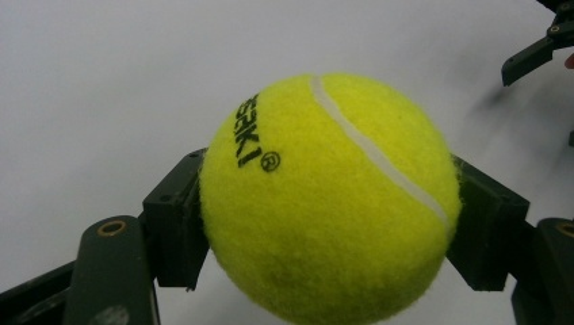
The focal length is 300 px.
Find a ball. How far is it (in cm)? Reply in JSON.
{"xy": [329, 179], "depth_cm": 4.5}
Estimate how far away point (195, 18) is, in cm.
25.2
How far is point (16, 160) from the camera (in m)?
0.18
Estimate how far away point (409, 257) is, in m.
0.05
